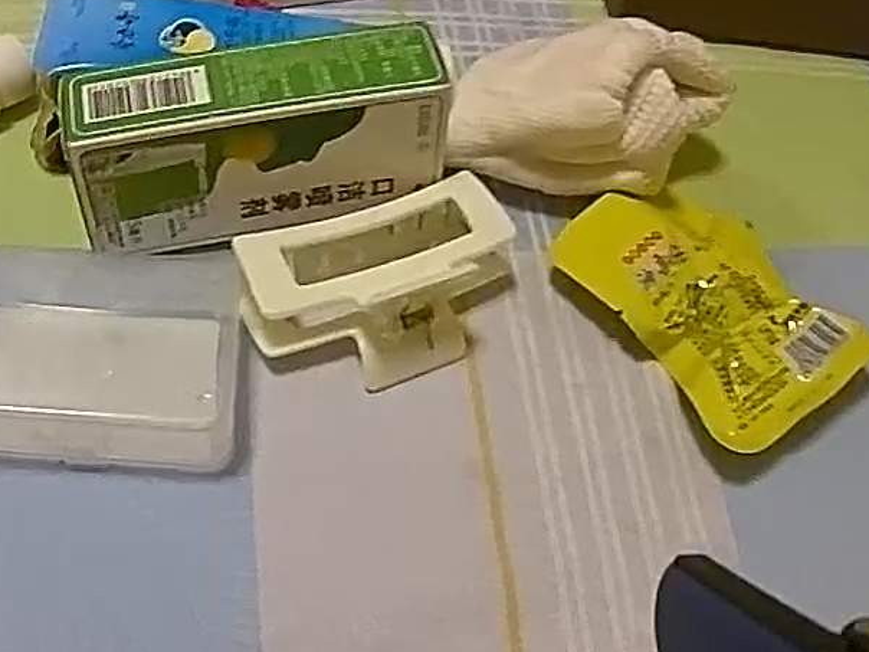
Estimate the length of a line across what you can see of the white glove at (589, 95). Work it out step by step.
Physical size ≈ 5.7 cm
Edges: (587, 193), (592, 24)
Apparent size = √((592 - 587)² + (193 - 24)²) = 169 px
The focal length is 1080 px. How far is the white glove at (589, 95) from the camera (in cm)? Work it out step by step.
Depth = focal length × physical size / apparent size = 1080 × 5.7 / 169 = 36.4 cm
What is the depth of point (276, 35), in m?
0.363
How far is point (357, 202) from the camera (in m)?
0.344
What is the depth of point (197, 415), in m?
0.316
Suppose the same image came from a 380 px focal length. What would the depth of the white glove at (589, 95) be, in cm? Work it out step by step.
Depth = focal length × physical size / apparent size = 380 × 5.7 / 169 = 12.8 cm
